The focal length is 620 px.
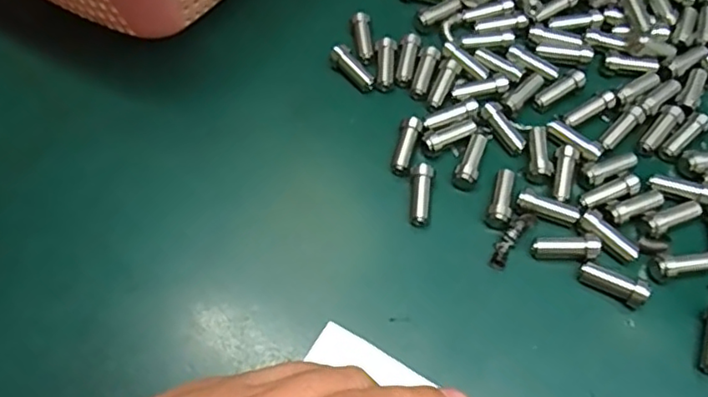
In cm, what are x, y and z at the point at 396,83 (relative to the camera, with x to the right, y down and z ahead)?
(2.1, -5.7, 30.5)

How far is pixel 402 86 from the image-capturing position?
30.6 centimetres

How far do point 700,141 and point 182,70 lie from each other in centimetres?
26.5

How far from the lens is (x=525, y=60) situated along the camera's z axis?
0.303 meters

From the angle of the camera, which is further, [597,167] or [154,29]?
[154,29]

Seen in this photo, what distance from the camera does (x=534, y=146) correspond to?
0.283 metres

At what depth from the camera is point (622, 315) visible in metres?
0.252

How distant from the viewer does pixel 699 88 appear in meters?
0.296

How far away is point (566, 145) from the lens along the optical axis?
0.280 metres

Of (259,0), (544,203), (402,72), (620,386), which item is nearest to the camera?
(620,386)

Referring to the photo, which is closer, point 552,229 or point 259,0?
point 552,229

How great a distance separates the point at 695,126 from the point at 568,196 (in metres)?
0.072

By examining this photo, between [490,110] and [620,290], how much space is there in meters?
0.099

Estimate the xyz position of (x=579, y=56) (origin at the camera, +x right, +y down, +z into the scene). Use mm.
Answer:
(112, -71, 306)

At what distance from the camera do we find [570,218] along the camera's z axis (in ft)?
0.875

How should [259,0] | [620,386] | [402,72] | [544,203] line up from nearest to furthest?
[620,386]
[544,203]
[402,72]
[259,0]

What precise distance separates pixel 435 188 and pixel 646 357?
110 mm

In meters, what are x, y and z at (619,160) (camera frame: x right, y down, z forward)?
(0.120, -0.017, 0.279)

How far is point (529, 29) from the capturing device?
314 millimetres

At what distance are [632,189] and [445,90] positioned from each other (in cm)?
9.7

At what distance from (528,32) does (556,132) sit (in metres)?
0.062

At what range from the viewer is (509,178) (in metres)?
0.276

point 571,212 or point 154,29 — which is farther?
point 154,29
